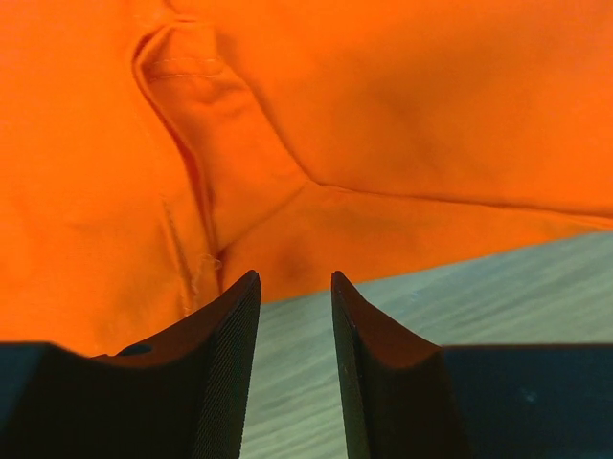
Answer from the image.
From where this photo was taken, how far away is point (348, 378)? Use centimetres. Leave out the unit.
9.4
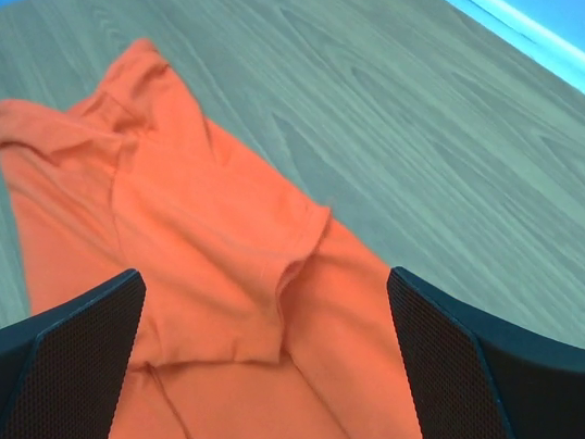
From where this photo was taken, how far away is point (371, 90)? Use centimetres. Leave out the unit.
39.9
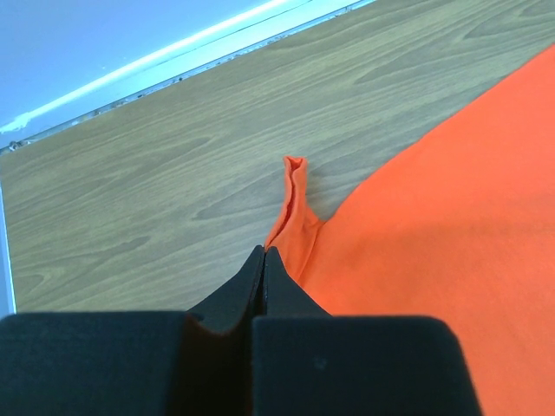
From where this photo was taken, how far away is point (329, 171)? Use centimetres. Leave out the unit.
30.4
